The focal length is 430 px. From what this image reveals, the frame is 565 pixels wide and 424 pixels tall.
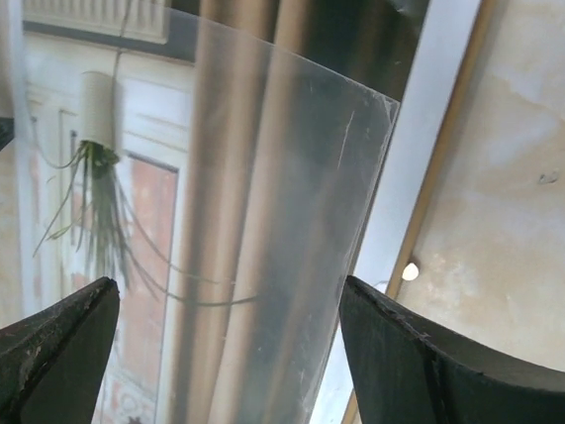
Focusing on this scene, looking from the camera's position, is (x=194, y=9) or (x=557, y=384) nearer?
(x=557, y=384)

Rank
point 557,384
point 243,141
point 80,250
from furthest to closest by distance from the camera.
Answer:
point 80,250
point 243,141
point 557,384

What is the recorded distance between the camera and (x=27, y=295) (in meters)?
0.376

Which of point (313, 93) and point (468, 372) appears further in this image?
point (313, 93)

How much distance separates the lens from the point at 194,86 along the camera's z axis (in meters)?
0.232

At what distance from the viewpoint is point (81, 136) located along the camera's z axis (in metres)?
0.287

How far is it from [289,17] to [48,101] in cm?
19.8

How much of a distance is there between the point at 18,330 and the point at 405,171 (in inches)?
6.21

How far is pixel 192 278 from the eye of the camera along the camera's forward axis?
26.6 cm

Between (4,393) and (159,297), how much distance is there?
22.0cm

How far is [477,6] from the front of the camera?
16.7 cm

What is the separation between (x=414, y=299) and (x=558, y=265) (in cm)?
5.8

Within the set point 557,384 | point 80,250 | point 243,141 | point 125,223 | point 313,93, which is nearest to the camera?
point 557,384

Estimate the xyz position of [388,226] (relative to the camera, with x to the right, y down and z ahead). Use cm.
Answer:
(4.8, 0.7, 20.1)

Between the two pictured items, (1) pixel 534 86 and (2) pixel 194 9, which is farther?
(2) pixel 194 9

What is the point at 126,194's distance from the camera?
27.8cm

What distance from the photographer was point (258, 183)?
0.226 m

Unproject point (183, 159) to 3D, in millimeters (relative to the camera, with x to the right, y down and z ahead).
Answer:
(-58, -30, 247)

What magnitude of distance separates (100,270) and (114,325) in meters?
0.192

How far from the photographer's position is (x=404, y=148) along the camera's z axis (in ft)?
0.622

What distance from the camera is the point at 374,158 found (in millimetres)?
196

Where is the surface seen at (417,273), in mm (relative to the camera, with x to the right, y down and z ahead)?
(61, 28, 201)

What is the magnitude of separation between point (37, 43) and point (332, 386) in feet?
0.984
